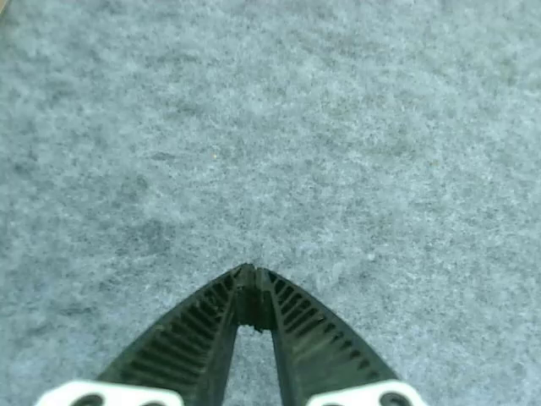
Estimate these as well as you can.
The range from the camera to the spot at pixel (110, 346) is 12.6 centimetres.
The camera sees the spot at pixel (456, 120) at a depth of 16.8 centimetres.
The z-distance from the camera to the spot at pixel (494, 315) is 15.4 centimetres.
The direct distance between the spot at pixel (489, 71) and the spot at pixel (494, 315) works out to 10.9 centimetres.
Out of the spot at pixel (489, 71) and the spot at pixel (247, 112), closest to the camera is the spot at pixel (247, 112).
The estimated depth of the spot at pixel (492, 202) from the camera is 16.4 centimetres.
